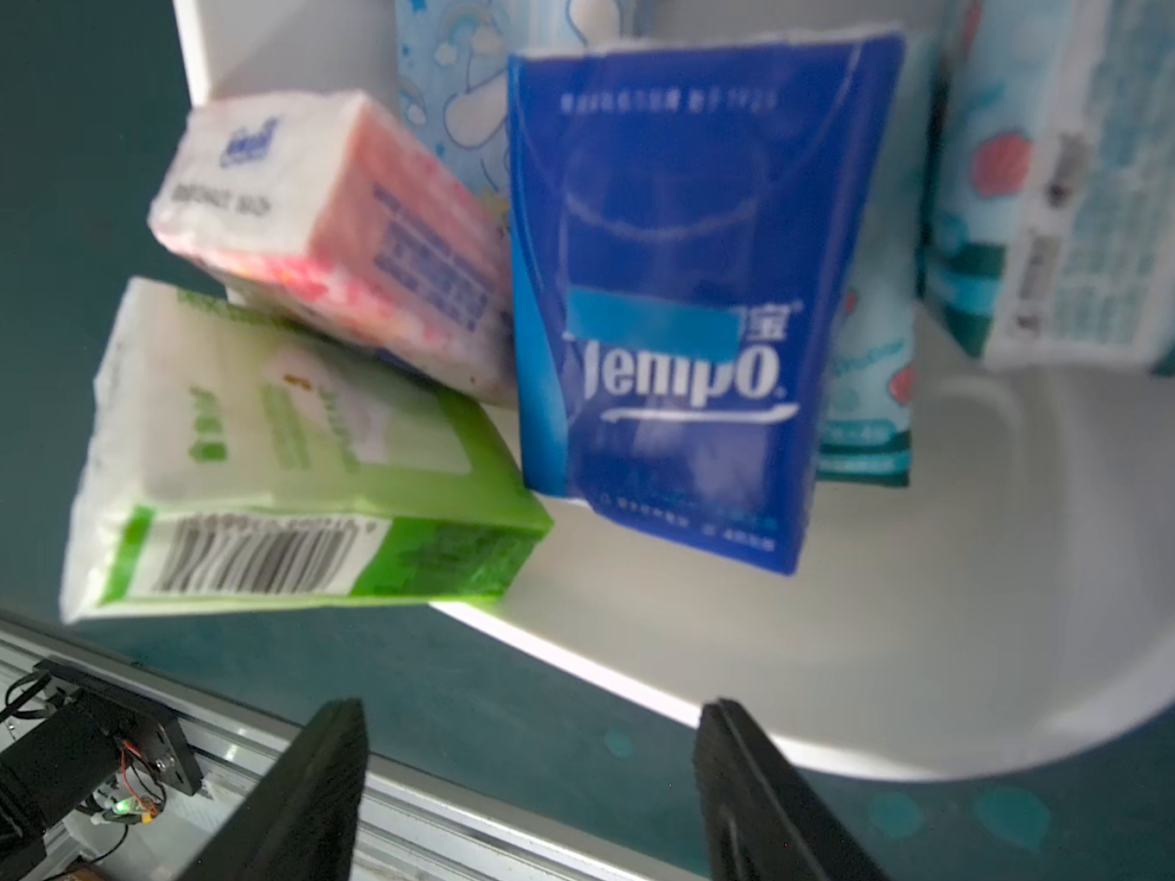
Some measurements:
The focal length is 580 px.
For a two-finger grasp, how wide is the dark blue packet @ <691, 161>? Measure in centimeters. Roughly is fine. 5 cm
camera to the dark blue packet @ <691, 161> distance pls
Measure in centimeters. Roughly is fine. 8 cm
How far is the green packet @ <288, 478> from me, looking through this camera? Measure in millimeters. 83 mm
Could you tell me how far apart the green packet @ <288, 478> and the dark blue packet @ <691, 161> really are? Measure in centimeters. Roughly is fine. 7 cm
